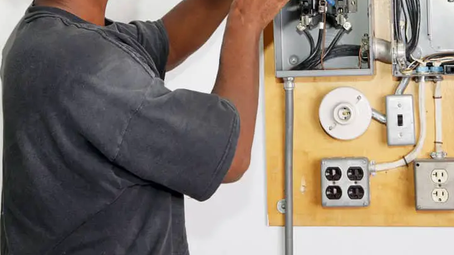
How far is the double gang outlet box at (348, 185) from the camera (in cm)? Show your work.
Edges: (346, 157), (346, 207)
True size ≈ 11.4 cm
Size in the image = 207 - 157 = 50 px
Focal length ≈ 710 px
Depth = focal length · true size / size in the image = 710 · 11.4 / 50 = 161.9 cm
